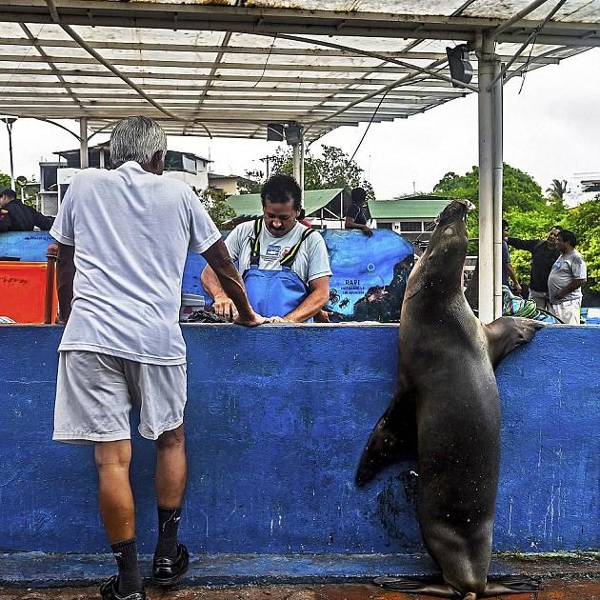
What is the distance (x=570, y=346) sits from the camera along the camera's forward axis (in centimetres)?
378

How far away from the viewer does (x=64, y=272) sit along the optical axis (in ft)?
11.3

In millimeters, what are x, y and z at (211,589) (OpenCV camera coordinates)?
(-405, 1327, 3500)

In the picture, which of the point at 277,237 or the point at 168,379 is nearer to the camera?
the point at 168,379

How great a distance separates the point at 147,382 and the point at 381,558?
151cm

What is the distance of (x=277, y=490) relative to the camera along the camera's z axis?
3.76 m

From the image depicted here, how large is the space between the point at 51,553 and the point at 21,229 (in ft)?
20.5

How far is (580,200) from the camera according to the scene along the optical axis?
43594 mm

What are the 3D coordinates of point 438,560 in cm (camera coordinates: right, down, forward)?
(64, 121, 354)

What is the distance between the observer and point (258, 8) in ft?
24.0

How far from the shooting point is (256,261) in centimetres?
441

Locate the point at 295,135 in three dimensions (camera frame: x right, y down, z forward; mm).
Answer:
(-87, -3317, 15391)

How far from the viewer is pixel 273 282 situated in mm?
4270

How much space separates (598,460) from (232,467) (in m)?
1.83

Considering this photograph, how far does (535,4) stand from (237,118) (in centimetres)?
892

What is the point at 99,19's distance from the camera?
7.59m

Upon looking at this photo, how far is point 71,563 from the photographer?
11.8ft

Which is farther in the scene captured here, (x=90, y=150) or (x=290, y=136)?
(x=90, y=150)

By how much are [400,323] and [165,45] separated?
670 centimetres

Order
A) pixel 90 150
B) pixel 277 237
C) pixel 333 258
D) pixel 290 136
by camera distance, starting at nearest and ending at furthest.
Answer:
pixel 277 237
pixel 333 258
pixel 290 136
pixel 90 150

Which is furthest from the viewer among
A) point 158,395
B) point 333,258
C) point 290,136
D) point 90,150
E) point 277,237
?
point 90,150

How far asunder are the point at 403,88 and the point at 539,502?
930 centimetres

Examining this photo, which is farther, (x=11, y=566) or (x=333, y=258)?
(x=333, y=258)
